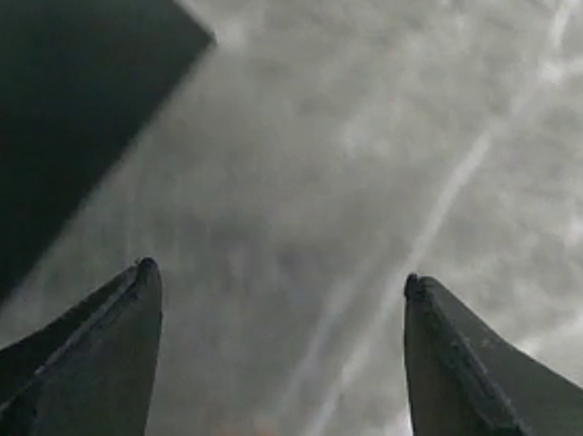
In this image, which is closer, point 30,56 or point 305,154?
point 30,56

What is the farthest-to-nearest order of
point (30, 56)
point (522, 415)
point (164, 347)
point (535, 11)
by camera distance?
point (535, 11) → point (164, 347) → point (30, 56) → point (522, 415)

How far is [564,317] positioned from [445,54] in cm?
8.4

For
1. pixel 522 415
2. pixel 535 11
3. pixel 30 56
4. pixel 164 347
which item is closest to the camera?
pixel 522 415

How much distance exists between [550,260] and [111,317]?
13.9cm

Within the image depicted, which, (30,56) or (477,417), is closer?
(477,417)

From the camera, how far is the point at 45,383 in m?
0.093

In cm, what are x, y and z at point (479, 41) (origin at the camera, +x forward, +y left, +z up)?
(19.6, -4.5, 4.2)

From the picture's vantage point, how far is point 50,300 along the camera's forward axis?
0.547 feet

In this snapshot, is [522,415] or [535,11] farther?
[535,11]

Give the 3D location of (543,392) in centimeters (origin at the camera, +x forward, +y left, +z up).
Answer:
(9.2, -2.8, -1.9)

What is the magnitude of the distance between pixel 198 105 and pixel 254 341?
0.179 ft

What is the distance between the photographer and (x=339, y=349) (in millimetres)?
199

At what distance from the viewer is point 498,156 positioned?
0.676 ft

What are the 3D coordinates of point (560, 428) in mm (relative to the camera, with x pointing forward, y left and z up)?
(81, -26, -21)

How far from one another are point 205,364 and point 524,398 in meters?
0.105

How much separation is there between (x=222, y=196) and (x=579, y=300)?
4.36 inches

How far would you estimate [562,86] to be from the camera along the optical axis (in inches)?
8.26

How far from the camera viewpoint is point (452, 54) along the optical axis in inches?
7.63

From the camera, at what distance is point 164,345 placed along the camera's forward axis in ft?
0.588

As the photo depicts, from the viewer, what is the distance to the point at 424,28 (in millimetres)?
189

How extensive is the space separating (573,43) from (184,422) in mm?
133

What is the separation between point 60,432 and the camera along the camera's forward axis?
0.094 metres
